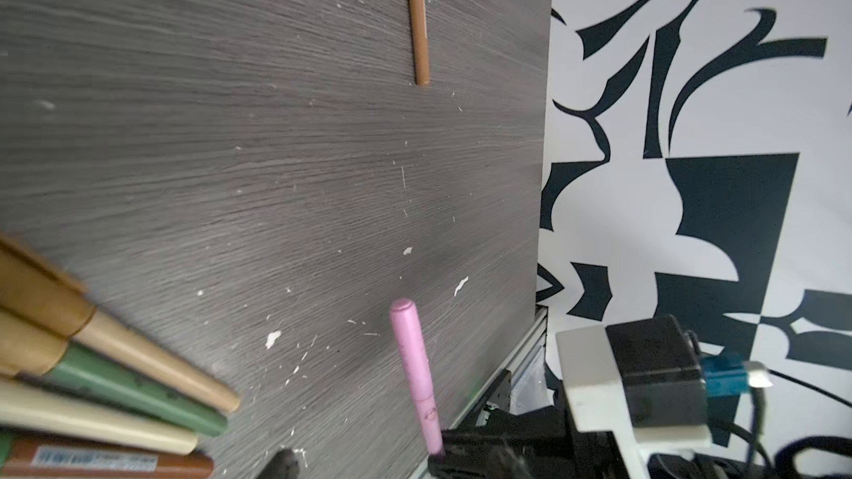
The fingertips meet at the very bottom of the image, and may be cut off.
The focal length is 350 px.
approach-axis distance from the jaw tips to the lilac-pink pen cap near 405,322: 7 centimeters
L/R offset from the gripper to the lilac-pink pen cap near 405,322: Right: 1 centimeter
